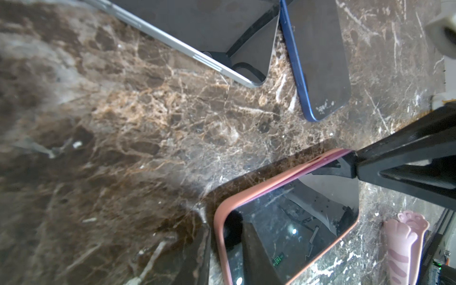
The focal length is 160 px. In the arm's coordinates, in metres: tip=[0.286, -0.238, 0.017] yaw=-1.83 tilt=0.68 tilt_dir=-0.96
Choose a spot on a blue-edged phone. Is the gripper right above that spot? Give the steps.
Blue-edged phone: pixel (309, 18)
Where the gripper would land: (224, 235)
Gap right in the picture ≈ 0.078 m
Gap up in the picture ≈ 0.148 m
Picture right, in the arm's axes = (cos(yaw), sin(yaw)) = (cos(-1.83), sin(-1.83)) = (-0.256, -0.967)
Picture up, in the arm's axes = (-sin(yaw), cos(yaw)) = (0.967, -0.256)
Move = gap right × picture right + gap up × picture up = 0.078 × (-0.256, -0.967) + 0.148 × (0.967, -0.256) = (0.123, -0.113) m
Target = tip + move = (0.286, -0.238) + (0.123, -0.113) = (0.409, -0.351) m
Distance to move = √(0.123² + (-0.113)²) = 0.167 m
Lined up (within 0.02 m)? 0.167 ≥ 0.02, so no
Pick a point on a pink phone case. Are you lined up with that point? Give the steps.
Pink phone case: pixel (287, 176)
Where the gripper would land: (224, 235)
Gap right in the picture ≈ 0.051 m
Gap up in the picture ≈ 0.028 m
Picture right, in the arm's axes = (cos(yaw), sin(yaw)) = (cos(-1.83), sin(-1.83)) = (-0.256, -0.967)
Picture up, in the arm's axes = (-sin(yaw), cos(yaw)) = (0.967, -0.256)
Move = gap right × picture right + gap up × picture up = 0.051 × (-0.256, -0.967) + 0.028 × (0.967, -0.256) = (0.014, -0.056) m
Target = tip + move = (0.286, -0.238) + (0.014, -0.056) = (0.300, -0.294) m
Distance to move = √(0.014² + (-0.056)²) = 0.058 m
Lined up (within 0.02 m)? 0.058 ≥ 0.02, so no
